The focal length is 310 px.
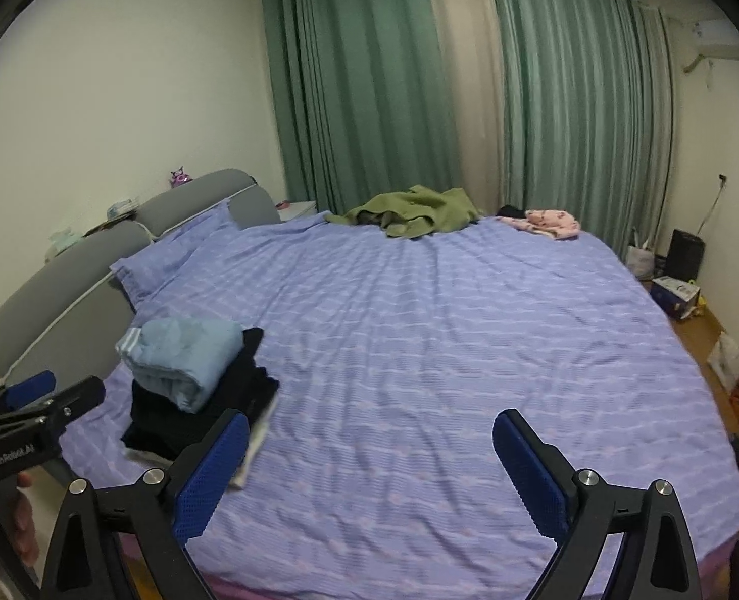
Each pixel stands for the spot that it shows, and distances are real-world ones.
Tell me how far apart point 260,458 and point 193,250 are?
97.1cm

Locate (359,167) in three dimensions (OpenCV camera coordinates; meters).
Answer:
(-0.080, -1.054, 2.317)

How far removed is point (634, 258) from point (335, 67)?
110.51 inches

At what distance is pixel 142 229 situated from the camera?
3.478 feet

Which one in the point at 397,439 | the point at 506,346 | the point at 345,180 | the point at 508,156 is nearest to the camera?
the point at 397,439

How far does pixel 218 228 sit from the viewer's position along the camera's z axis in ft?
4.245

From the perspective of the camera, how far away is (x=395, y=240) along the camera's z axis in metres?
1.336

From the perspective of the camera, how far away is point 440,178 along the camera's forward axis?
7.309 feet

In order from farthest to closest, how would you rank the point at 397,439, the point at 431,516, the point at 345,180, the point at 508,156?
the point at 345,180, the point at 508,156, the point at 397,439, the point at 431,516

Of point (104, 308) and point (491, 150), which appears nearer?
point (104, 308)

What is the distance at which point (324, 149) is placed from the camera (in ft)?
7.311

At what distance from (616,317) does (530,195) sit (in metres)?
1.603

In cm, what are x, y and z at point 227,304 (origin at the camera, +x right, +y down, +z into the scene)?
(-44.8, 0.8, 91.1)

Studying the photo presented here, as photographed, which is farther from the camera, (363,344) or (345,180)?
(345,180)

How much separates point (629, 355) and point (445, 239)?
866mm

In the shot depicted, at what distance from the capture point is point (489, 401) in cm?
58.8

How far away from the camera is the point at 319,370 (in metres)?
0.718

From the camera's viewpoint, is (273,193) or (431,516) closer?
(431,516)

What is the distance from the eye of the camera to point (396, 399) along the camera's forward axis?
628 millimetres

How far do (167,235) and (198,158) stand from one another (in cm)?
78.6

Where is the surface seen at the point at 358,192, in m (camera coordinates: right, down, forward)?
(-0.090, -0.877, 2.437)

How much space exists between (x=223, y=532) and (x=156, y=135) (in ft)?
5.924

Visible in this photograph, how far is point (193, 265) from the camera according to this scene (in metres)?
1.071
